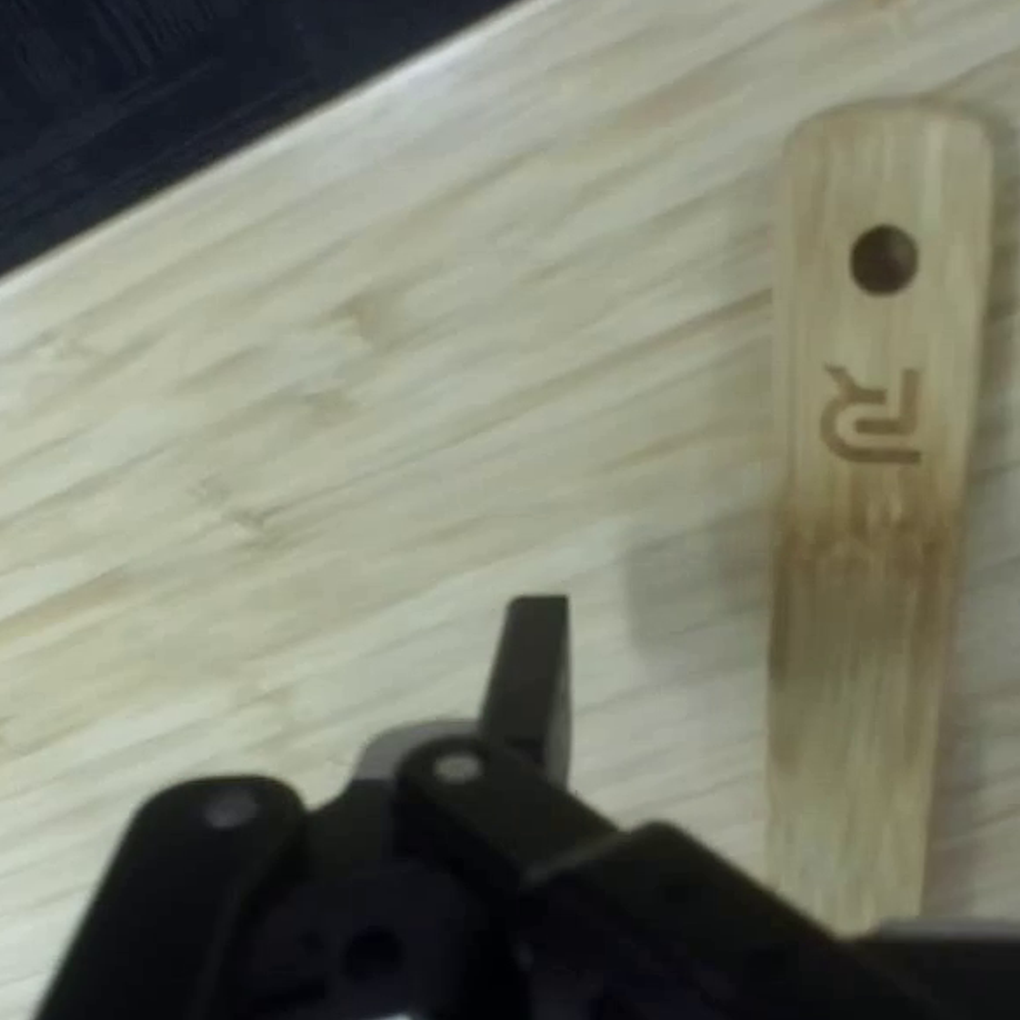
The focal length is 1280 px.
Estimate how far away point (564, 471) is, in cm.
17.8
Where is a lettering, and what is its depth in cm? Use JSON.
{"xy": [874, 417], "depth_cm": 15.3}
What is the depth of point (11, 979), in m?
0.233
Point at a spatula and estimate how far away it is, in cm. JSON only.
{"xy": [869, 551], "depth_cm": 15.8}
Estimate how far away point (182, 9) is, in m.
0.928
